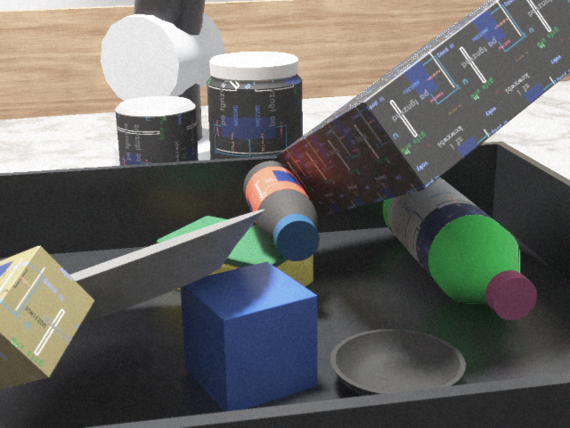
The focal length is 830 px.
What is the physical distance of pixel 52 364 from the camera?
0.366 meters

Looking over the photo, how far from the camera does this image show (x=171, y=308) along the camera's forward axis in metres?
0.606

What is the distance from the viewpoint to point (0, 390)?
502mm

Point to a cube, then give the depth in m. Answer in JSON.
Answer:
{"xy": [249, 335], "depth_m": 0.465}

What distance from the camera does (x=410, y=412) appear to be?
0.354 m

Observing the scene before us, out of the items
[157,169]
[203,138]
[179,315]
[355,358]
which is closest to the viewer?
[355,358]

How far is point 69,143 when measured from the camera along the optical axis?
1083mm

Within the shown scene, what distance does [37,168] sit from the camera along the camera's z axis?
97.4cm

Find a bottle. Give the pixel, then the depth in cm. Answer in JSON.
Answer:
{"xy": [461, 249], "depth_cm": 57.3}

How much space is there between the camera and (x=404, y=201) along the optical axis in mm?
670

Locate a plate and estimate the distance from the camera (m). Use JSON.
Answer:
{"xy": [161, 267], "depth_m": 0.434}

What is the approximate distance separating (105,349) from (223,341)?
12.5cm

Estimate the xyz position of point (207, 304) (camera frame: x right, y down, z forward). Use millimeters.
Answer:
(-44, 51, 472)

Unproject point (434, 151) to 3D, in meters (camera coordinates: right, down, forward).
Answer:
(0.084, -0.036, 0.471)

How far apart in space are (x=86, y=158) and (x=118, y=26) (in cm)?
20.1

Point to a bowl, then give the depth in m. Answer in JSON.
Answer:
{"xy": [396, 362], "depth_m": 0.518}

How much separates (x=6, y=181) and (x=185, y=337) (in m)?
0.261

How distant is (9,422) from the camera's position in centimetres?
47.0

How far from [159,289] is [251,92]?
0.977 ft

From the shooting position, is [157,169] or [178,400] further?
[157,169]

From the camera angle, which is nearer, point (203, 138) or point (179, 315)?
point (179, 315)
